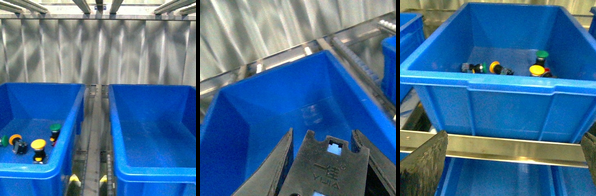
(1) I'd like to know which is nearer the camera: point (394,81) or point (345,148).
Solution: Point (345,148).
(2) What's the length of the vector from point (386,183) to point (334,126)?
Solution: 44.1cm.
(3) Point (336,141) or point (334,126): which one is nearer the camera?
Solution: Point (336,141).
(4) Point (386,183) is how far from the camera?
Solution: 5.8cm.
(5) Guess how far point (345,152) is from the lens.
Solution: 7.4cm.
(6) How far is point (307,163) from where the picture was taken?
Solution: 6.9cm.
